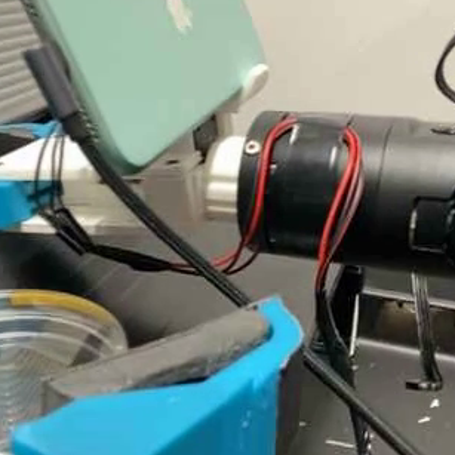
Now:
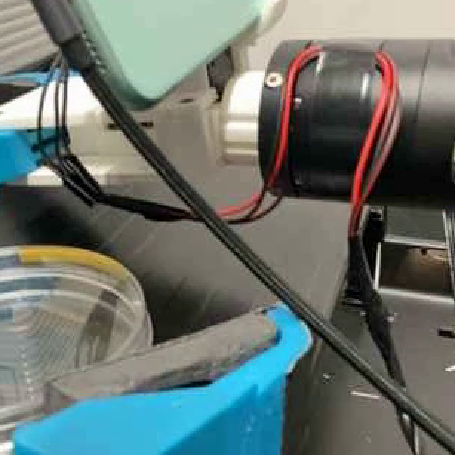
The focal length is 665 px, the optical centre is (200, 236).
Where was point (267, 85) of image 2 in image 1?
[246, 151]
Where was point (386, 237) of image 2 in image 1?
[364, 289]
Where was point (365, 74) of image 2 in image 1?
[333, 146]
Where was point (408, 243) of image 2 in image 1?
[384, 296]
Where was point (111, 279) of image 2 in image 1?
[96, 323]
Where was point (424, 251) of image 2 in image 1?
[400, 304]
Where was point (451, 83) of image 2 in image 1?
[409, 158]
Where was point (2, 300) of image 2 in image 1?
out of view
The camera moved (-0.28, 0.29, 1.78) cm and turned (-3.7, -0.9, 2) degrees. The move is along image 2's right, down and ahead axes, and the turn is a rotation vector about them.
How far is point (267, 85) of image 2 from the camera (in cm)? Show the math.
Match in image 1: (246, 151)
Lens distortion: small
Corrected for the turn = (246, 151) rotated by (3.7, 0.9, -2) degrees = (253, 105)
Parallax in y = 105 - 85 = 20 px
Pixels from centre = 105 - 236 = -131 px
Depth = (focal length * move down - pixels from centre * move ahead) / parallax = (665 * 0.29 - (-131) * 1.78) / 20 = (192.85 - (-233.18)) / 20 = 426.03 / 20 = 21.3 cm
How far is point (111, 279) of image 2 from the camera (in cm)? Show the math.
Match in image 1: (96, 323)
Lens distortion: small
Corrected for the turn = (96, 323) rotated by (3.7, 0.9, -2) degrees = (110, 283)
Parallax in y = 283 - 279 = 4 px, too small to triangulate
Estimated depth: about 22.2 cm
